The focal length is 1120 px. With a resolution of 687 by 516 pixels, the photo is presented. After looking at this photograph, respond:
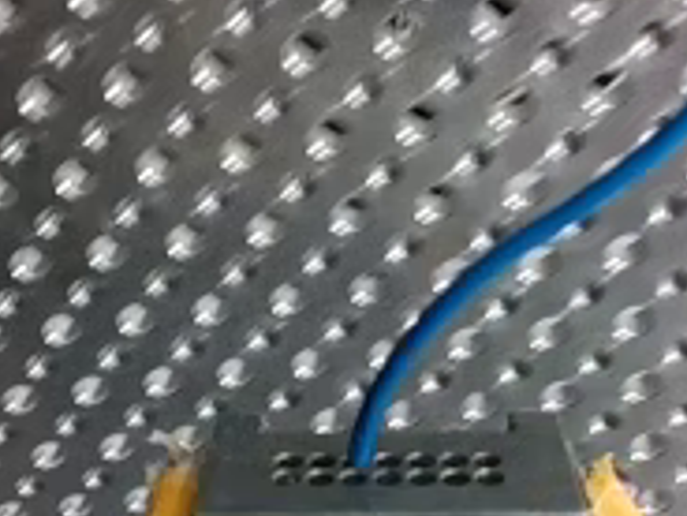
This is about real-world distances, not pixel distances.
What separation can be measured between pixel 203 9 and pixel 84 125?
40mm

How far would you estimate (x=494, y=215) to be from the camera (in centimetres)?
25.7

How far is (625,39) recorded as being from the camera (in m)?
0.232

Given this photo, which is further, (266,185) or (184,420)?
(184,420)

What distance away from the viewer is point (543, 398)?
284 mm

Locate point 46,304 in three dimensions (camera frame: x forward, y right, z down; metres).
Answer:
(0.282, -0.074, 0.012)

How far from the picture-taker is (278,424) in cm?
29.6

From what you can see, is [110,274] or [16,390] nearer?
[110,274]

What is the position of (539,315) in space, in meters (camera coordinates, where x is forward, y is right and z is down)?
(0.270, 0.047, 0.014)

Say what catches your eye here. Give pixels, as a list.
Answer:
- blue cable (614, 181)

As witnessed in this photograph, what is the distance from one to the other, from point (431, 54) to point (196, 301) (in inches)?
3.36

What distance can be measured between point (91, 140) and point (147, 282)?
0.038 metres

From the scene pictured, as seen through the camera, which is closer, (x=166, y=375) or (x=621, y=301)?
(x=621, y=301)

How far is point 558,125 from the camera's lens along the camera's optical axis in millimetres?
244

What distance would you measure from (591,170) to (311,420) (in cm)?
10.0

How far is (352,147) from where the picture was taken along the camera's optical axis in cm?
25.1

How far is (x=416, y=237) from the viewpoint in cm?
26.2

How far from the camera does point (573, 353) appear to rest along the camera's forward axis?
27.5cm
